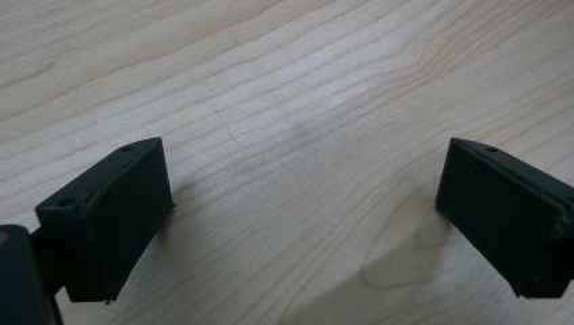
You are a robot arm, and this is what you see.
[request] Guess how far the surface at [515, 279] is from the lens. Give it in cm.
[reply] 6
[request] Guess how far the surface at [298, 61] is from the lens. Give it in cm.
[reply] 12
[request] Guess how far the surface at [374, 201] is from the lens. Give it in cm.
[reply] 10
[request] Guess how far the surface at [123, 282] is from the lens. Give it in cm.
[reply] 7
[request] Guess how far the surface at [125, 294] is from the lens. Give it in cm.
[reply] 9
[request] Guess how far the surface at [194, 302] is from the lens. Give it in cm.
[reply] 9
